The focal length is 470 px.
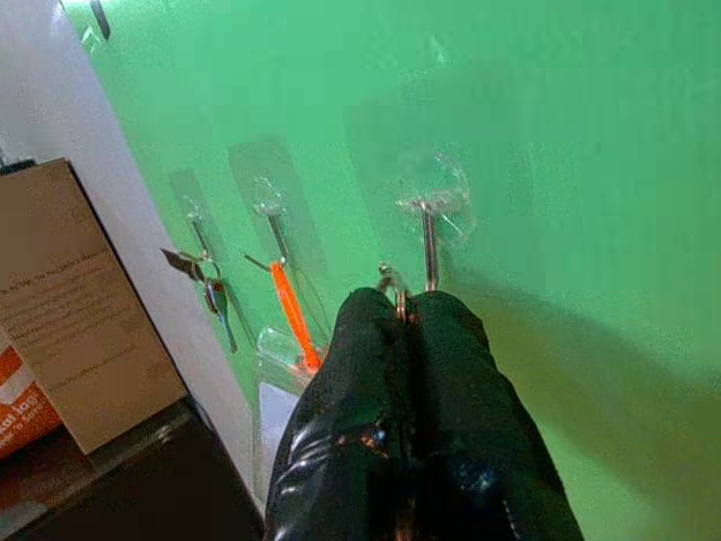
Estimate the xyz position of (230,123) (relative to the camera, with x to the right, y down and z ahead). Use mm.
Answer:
(-50, -57, 179)

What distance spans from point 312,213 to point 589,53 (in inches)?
4.05

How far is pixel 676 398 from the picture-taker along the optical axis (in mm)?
87

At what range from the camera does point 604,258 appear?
8.5 cm

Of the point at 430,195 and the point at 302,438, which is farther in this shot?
the point at 430,195

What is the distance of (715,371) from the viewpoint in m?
0.079

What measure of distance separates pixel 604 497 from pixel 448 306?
63 millimetres

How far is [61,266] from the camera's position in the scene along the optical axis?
2.028 feet

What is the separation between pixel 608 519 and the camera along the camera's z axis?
11.3cm

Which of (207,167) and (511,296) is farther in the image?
(207,167)

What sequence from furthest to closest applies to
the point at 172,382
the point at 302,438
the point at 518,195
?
the point at 172,382 → the point at 518,195 → the point at 302,438

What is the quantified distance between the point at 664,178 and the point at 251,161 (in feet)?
0.470

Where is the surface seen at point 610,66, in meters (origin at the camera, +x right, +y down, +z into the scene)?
(0.038, -0.031, 0.070)

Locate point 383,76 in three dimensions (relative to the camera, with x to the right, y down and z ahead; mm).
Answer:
(5, -44, 106)

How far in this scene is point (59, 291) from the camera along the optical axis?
61.9 cm

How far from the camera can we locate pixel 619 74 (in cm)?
7.0

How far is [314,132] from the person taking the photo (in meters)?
0.136

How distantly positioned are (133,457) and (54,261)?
0.938 ft

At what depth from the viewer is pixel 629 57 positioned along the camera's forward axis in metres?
0.068

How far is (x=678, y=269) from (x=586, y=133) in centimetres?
2.7

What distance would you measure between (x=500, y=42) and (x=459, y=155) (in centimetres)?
2.4

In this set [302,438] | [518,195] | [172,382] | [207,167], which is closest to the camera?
[302,438]

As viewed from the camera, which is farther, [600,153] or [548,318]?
[548,318]
